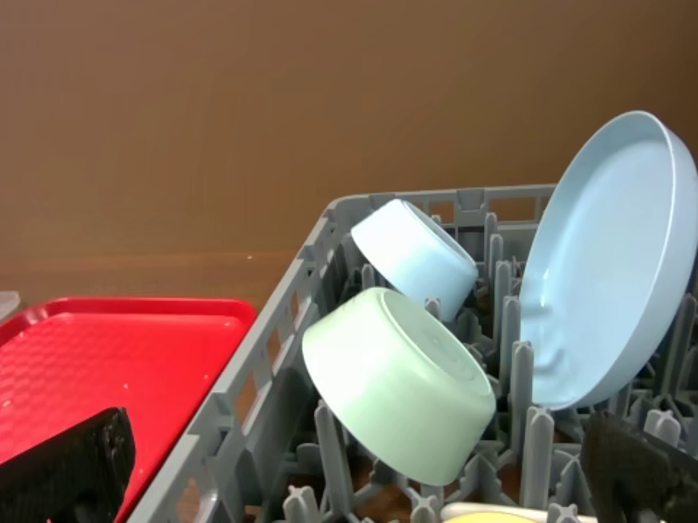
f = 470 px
The green bowl located at (399, 384) is how far from the camera? Tell me briefly.
Answer:
Close to 224 millimetres.
From this vantage point, how far off is point (66, 291)? Tell me briefly.
Answer:
The camera is 628 millimetres from point (66, 291).
How much further from the lens than point (592, 436) is point (45, 397)? Tell me briefly.
Answer:
That's about 331 millimetres.
point (601, 257) vs point (467, 234), which is further away
Tell me briefly.
Answer:
The more distant is point (467, 234).
Find which of point (420, 266) and point (58, 22) lies farther from the camera. Tell me briefly.
Answer:
Point (58, 22) is the farther one.
